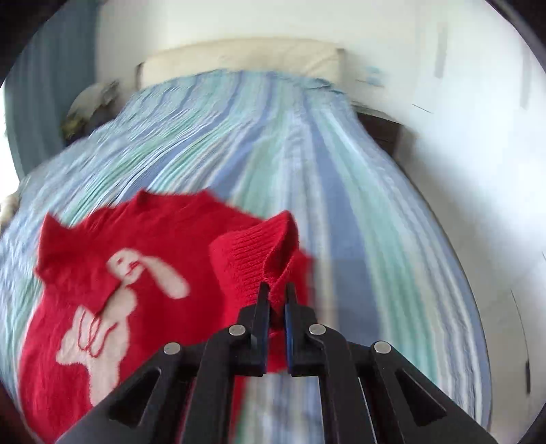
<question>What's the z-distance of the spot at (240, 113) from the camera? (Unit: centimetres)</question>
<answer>83.5 cm</answer>
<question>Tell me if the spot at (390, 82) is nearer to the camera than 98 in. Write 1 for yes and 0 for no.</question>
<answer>1</answer>
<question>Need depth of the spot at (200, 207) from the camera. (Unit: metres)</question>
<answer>0.301 m</answer>
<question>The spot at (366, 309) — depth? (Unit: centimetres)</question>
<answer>20.2 cm</answer>
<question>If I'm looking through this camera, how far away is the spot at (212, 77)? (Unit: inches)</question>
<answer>42.6 in</answer>
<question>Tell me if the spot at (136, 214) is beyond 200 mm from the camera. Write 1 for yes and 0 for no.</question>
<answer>1</answer>
